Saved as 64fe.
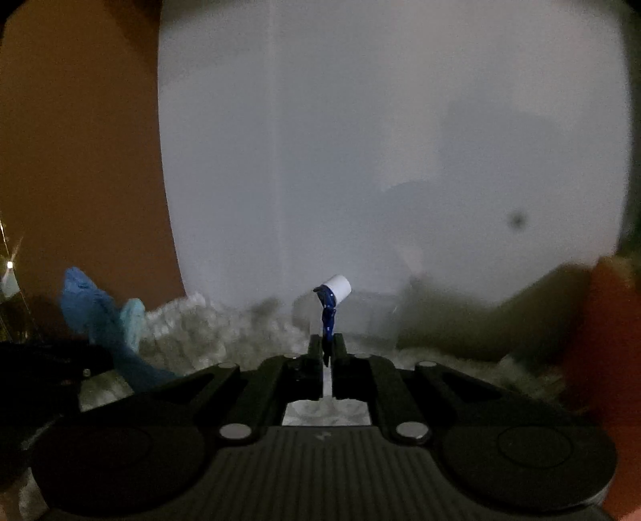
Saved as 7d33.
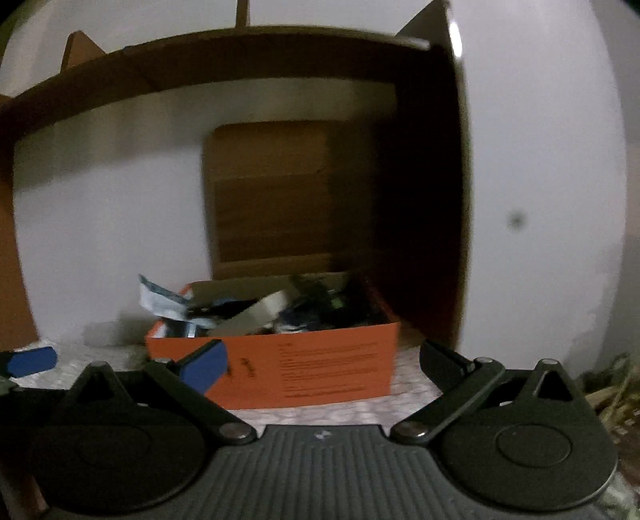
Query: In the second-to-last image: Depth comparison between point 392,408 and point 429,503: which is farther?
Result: point 392,408
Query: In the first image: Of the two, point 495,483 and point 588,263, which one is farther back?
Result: point 588,263
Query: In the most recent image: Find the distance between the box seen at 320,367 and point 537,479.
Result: Approximately 10.5 inches.
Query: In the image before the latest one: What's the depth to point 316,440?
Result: Roughly 2.1 inches.
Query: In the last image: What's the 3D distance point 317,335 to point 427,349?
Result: Somewhere around 6.9 inches.
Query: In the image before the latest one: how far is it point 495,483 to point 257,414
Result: Just about 2.1 inches.
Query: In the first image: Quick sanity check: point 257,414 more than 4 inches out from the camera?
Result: No
